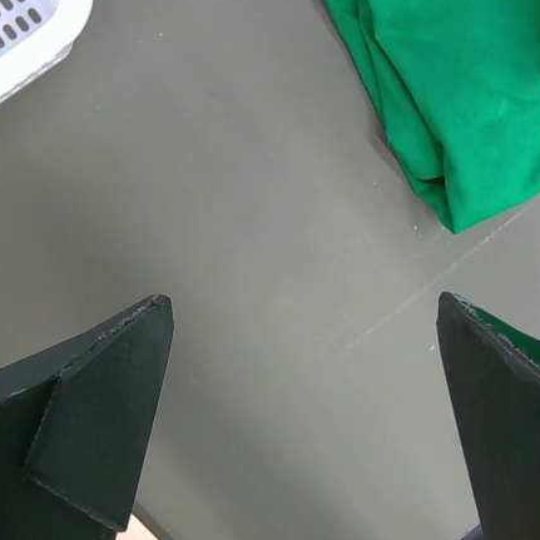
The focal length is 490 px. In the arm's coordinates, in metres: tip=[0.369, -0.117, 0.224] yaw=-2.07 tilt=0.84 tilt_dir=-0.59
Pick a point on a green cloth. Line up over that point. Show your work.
Green cloth: at (456, 29)
Spot straight below the gripper: (280, 259)
Error right in the image ~ 0.119 m
Error up in the image ~ 0.156 m
Image right, in the arm's axes = (cos(yaw), sin(yaw)) = (cos(-2.07), sin(-2.07)) = (-0.479, -0.878)
Image up, in the arm's axes = (-sin(yaw), cos(yaw)) = (0.878, -0.479)
Move = error right * image right + error up * image up = 0.119 * (-0.479, -0.878) + 0.156 * (0.878, -0.479) = (0.080, -0.179) m
Goal = tip + move = (0.369, -0.117) + (0.080, -0.179) = (0.449, -0.296) m
Distance to move = sqrt(0.080**2 + (-0.179)**2) = 0.196 m
Already lined up (within 0.02 m)? 0.196 >= 0.02, so no
